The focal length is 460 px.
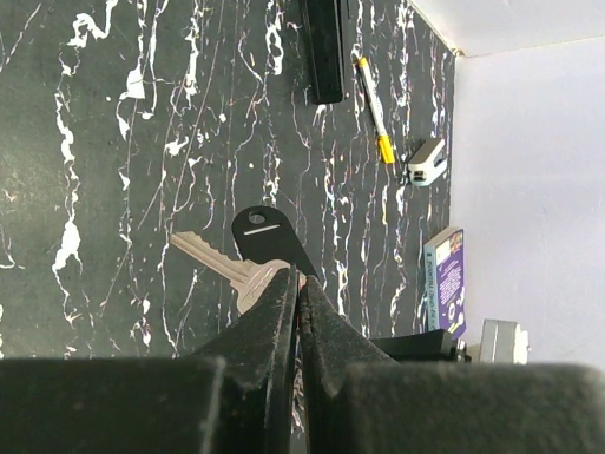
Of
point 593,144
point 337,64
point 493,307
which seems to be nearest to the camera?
point 337,64

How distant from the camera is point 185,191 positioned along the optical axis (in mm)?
331

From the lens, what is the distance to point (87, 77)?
26.7 cm

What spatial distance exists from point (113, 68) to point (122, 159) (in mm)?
55

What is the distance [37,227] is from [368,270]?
40.5 cm

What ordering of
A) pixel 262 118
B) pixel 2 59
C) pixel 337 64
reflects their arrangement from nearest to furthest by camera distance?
pixel 2 59, pixel 262 118, pixel 337 64

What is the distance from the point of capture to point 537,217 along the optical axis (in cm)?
81.1

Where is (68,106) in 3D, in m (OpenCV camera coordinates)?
(-0.132, -0.068, 0.258)

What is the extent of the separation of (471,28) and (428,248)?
38.8 centimetres

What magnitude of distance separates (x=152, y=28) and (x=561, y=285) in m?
0.762

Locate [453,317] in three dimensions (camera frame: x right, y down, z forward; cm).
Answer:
(26.5, 16.0, 81.3)

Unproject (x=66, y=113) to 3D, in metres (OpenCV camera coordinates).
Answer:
(-0.133, -0.064, 0.258)

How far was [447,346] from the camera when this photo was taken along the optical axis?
360 mm

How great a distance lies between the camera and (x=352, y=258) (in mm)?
542

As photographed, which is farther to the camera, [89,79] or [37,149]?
[89,79]

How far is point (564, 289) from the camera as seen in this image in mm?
785

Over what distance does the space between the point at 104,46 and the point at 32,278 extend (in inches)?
5.59

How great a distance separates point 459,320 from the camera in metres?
0.844

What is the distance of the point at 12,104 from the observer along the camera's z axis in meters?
0.234

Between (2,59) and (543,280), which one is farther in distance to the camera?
(543,280)

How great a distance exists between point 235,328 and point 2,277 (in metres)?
0.195

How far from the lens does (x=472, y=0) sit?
691 millimetres

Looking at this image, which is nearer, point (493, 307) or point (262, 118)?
point (262, 118)
